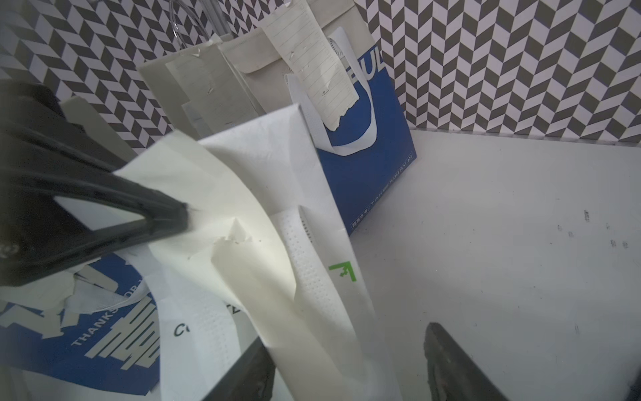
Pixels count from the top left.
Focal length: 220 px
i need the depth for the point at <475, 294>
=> 0.271 meters
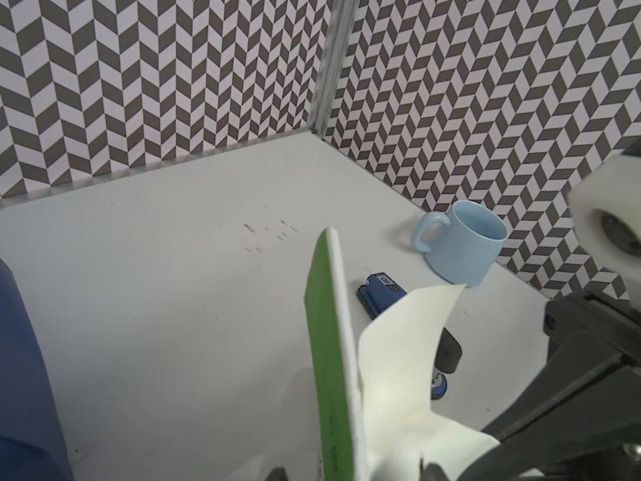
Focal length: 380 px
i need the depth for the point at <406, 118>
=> 0.722 meters
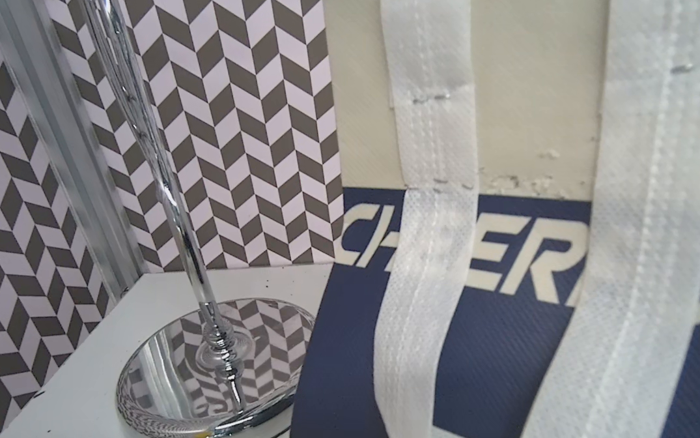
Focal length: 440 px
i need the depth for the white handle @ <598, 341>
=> 0.098 meters
